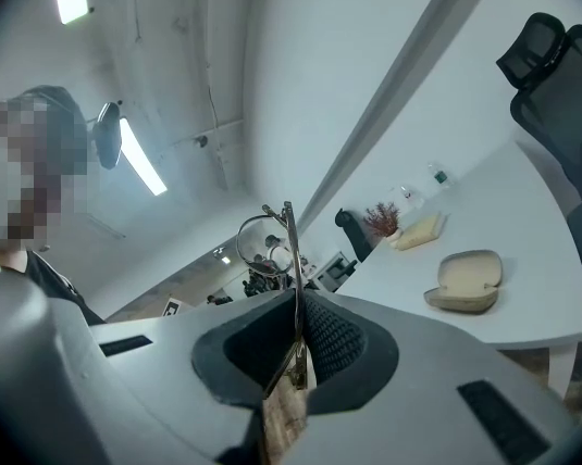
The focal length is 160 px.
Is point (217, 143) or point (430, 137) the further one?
point (217, 143)

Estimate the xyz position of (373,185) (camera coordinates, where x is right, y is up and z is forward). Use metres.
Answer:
(0.691, 0.385, 1.235)

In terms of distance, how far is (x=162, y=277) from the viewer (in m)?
2.589

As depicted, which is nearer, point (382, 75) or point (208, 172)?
point (382, 75)

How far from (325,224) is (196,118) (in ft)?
7.431

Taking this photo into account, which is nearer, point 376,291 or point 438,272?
point 438,272

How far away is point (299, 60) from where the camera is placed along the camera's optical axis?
0.853m

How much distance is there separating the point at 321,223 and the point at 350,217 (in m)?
0.719

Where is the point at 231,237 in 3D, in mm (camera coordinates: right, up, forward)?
(-1122, -105, 3036)

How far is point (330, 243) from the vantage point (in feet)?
7.727

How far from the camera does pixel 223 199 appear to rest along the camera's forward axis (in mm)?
3193

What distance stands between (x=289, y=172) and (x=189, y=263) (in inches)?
94.55

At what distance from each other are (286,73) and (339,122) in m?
0.687

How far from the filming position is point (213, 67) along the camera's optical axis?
3.733 feet

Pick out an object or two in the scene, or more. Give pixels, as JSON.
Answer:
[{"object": "thin-rimmed glasses", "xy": [268, 239]}]

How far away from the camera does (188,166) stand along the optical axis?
227.5 cm

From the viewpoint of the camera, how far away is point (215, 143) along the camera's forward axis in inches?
80.40

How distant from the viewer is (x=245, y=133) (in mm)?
2162
